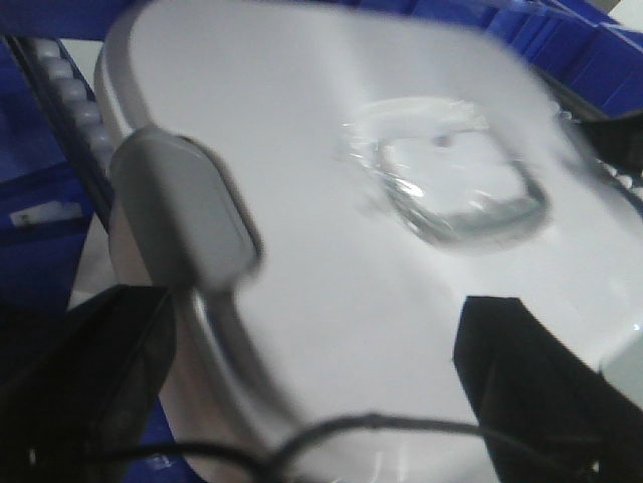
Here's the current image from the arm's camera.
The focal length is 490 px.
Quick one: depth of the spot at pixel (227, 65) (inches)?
8.4 inches.
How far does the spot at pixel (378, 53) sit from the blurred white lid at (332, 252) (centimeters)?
14.3 centimeters.
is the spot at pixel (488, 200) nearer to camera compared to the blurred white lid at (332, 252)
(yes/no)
No.
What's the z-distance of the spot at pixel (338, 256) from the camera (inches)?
7.1 inches.
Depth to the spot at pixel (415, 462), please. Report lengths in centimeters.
14.5 centimeters.
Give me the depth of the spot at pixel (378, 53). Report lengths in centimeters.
27.3 centimeters.
